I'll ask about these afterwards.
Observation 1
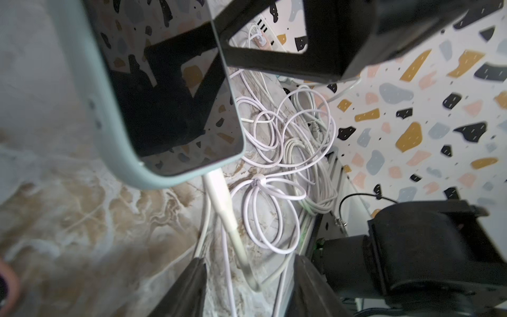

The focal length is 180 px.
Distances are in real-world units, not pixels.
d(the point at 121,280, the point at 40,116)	4 inches
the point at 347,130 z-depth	18 inches
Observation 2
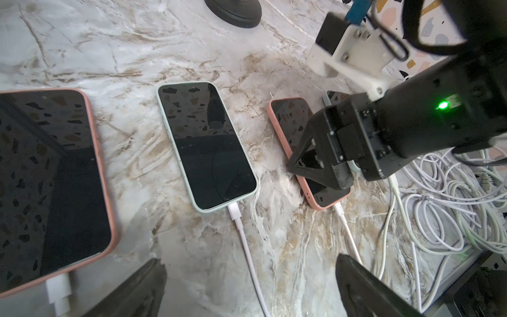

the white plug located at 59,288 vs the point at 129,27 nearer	The white plug located at 59,288
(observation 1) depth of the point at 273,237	8 inches
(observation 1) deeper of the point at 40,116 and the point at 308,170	The point at 308,170
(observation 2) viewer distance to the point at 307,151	8 inches
